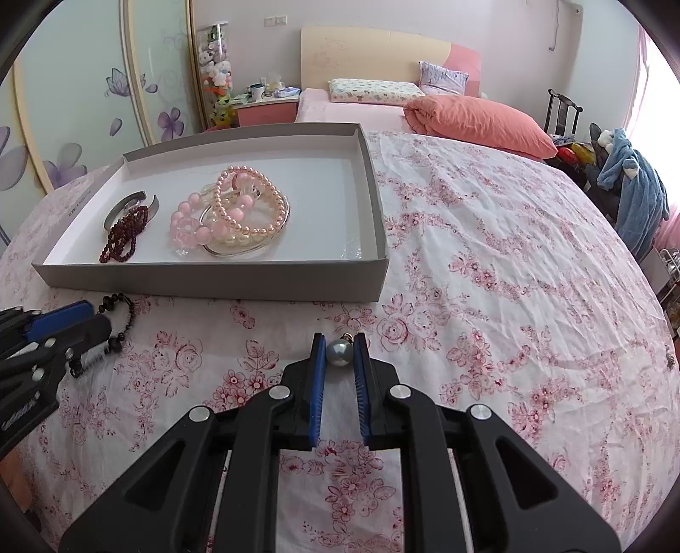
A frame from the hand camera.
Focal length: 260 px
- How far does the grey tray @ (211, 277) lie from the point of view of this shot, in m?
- About 0.123 m.
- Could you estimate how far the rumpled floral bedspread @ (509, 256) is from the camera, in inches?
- About 6.8 in.
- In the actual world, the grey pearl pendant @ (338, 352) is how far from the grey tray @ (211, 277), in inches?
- About 2.9 in.
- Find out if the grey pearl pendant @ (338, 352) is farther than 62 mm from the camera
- Yes.
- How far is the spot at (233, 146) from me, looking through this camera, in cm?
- About 25.6 cm.
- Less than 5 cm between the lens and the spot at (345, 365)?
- No.
